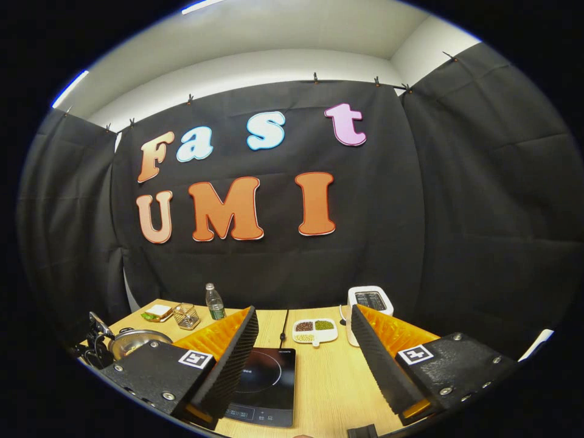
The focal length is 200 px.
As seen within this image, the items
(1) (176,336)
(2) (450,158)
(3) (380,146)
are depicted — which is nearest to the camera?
(1) (176,336)

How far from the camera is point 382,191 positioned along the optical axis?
79.4 cm

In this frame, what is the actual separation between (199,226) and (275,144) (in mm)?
548

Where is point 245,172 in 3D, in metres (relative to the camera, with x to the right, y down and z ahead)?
(-0.207, -0.234, 0.823)

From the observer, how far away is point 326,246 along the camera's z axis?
2.650 ft

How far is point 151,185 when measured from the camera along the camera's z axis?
827 mm

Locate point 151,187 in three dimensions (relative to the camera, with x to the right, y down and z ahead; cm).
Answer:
(-75.6, -19.7, 82.7)

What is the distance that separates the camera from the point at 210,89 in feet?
2.915

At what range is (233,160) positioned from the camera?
827 millimetres

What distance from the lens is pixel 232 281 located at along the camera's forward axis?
2.699 feet

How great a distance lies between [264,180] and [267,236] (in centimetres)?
26.9

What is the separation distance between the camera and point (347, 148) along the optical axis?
0.811 metres

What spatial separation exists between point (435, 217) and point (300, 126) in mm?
790

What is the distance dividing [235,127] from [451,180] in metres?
1.040

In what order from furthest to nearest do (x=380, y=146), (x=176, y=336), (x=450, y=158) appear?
(x=380, y=146) > (x=450, y=158) > (x=176, y=336)

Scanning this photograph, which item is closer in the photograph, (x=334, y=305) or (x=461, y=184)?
(x=461, y=184)

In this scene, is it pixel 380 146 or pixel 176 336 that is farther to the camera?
pixel 380 146

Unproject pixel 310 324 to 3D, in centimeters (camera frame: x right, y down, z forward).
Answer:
(6.2, 42.5, 59.5)

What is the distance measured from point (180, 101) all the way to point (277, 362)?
1.561m

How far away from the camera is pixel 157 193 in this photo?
2.721 feet

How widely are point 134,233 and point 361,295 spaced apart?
1.113 m

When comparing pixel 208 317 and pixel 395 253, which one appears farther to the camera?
pixel 395 253

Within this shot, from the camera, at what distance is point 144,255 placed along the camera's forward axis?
0.811 m
